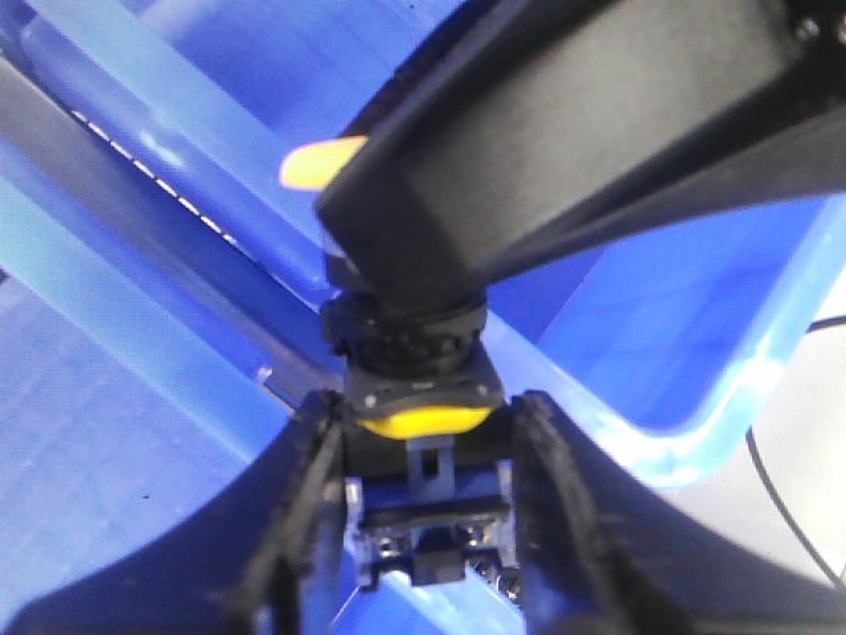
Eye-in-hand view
How far is it from the fingertips to the yellow button at (423,421)? Close to 0.013 metres.
